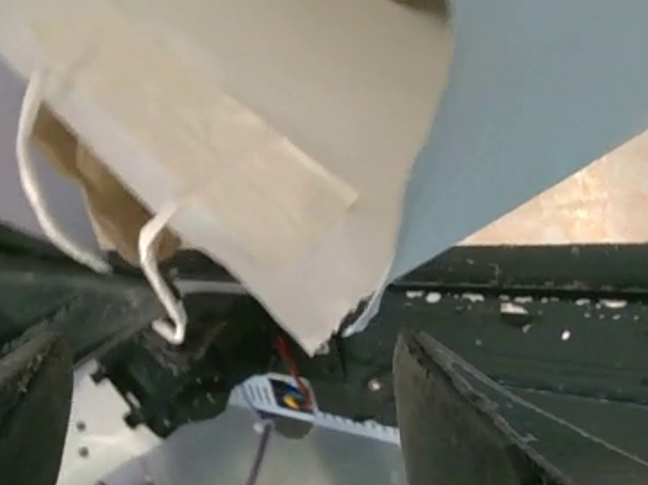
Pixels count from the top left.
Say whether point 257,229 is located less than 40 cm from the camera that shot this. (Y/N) Y
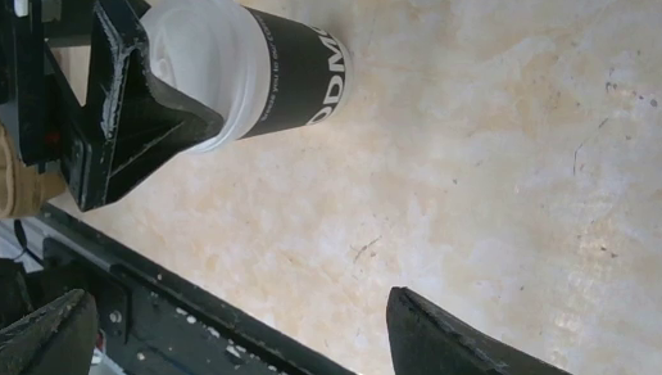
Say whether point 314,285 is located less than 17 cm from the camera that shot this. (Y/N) N
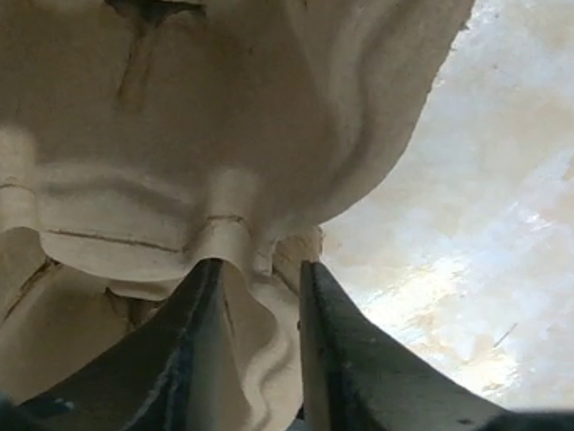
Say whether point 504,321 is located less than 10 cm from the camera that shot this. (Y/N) N
